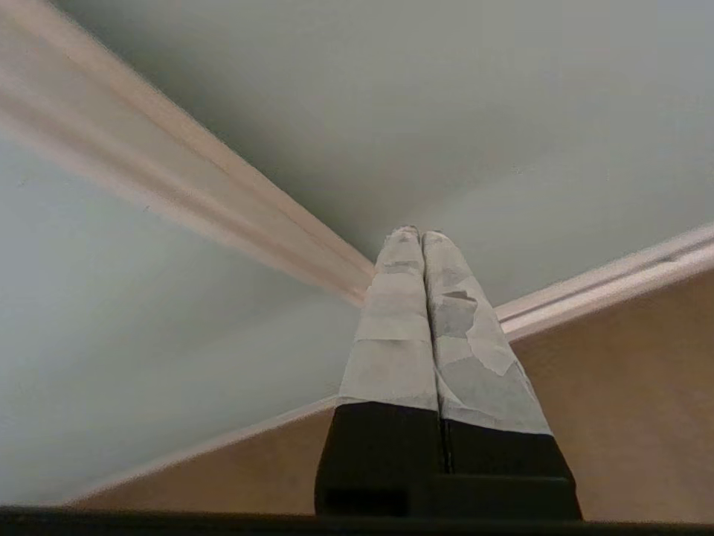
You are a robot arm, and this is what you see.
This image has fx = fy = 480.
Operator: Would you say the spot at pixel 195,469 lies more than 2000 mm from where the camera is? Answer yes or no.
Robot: No
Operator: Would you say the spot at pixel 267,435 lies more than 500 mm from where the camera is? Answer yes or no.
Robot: Yes
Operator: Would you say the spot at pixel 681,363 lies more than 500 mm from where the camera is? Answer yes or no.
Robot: Yes
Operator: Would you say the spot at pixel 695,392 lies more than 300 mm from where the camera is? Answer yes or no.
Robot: Yes
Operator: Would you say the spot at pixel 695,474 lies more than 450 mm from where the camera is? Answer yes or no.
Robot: Yes
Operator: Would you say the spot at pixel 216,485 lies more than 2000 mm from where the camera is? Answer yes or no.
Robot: No
